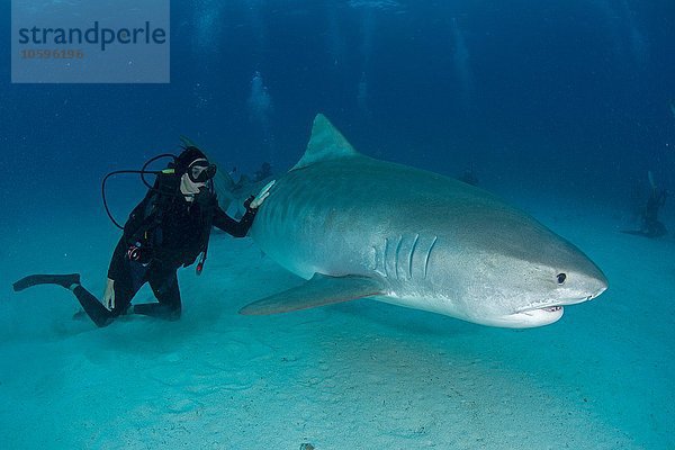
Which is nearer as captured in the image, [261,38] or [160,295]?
[160,295]

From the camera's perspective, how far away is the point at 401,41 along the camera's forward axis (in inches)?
2594

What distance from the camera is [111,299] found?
17.1 ft

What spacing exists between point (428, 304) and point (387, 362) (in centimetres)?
83

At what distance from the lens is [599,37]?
75750 mm

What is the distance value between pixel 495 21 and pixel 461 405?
6131 cm

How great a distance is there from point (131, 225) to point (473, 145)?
49778 mm

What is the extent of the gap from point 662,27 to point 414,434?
76873 millimetres

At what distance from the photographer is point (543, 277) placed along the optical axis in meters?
2.98

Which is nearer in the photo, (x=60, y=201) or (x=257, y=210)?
(x=257, y=210)

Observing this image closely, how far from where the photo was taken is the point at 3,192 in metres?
36.2

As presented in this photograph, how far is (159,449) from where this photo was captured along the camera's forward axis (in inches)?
125

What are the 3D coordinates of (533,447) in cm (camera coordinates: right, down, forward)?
(142, 161, 322)

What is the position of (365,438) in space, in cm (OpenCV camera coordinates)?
(20, 154, 322)

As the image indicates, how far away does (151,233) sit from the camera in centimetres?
473

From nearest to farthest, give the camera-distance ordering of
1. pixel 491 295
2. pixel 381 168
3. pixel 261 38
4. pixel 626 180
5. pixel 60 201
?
1. pixel 491 295
2. pixel 381 168
3. pixel 60 201
4. pixel 626 180
5. pixel 261 38

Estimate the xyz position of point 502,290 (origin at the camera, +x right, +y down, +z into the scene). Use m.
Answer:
(1.16, 0.46, 3.13)

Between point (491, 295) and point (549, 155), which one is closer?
point (491, 295)

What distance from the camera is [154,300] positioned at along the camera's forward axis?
6.89m

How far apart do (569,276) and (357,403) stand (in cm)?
188

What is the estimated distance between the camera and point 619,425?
3578mm

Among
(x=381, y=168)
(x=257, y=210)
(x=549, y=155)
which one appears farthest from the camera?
(x=549, y=155)

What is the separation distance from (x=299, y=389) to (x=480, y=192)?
7.72 feet
